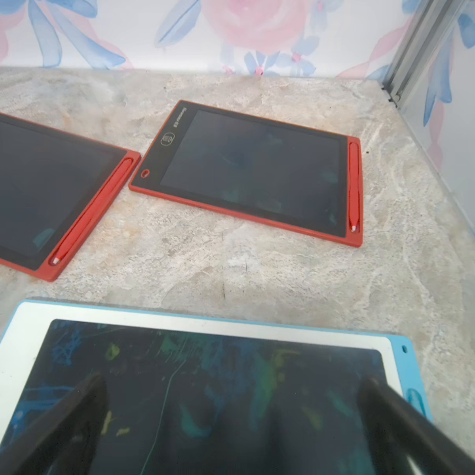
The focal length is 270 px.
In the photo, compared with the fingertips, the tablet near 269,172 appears higher.
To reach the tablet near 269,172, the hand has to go right.
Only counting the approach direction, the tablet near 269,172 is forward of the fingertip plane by 0.222 m.
